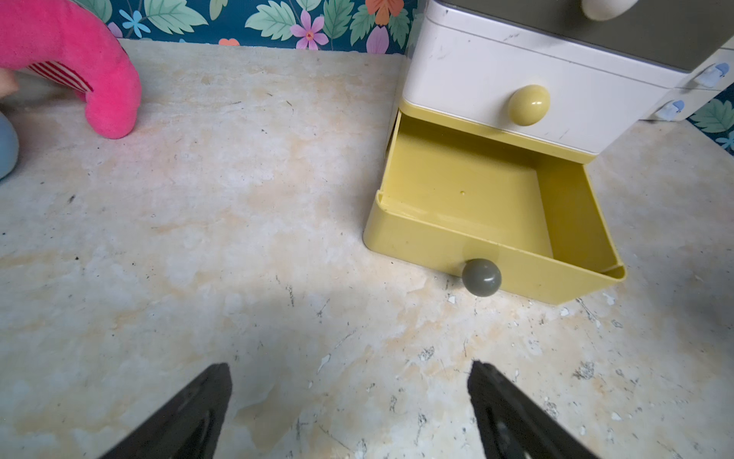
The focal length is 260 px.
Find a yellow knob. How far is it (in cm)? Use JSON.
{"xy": [528, 106], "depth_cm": 20.1}
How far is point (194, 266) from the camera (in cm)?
21.1
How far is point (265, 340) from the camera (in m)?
0.190
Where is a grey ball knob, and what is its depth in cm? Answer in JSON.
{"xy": [480, 274], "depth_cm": 19.9}
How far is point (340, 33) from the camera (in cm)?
44.2
